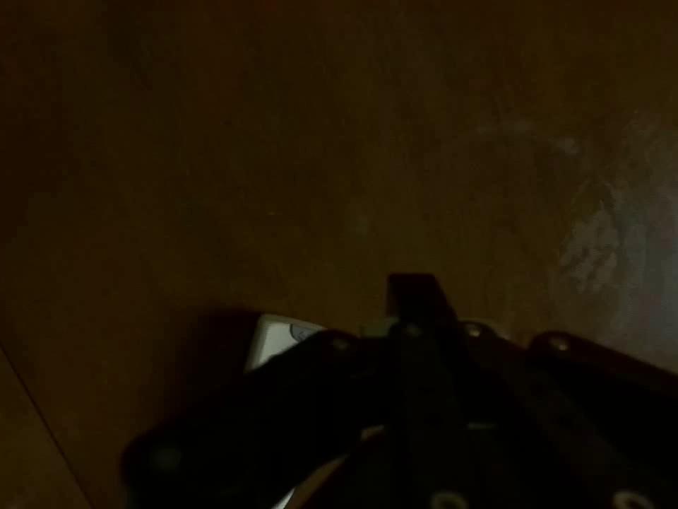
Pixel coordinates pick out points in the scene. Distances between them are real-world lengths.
Let me check the distance from the point at column 378, row 89 to the point at column 482, row 180.
3.1 inches

Estimate the camera's range to the point at column 324, row 98.
10.9 inches

How much distance separates the camera from the point at column 30, row 274?
10.8 inches

Find the distance between the point at column 30, row 274 and the point at column 615, row 100.
13.3 inches

Estimate how far from the lens the point at column 615, row 100 is.
11.7 inches

Range to the point at column 605, row 232?
12.3 inches

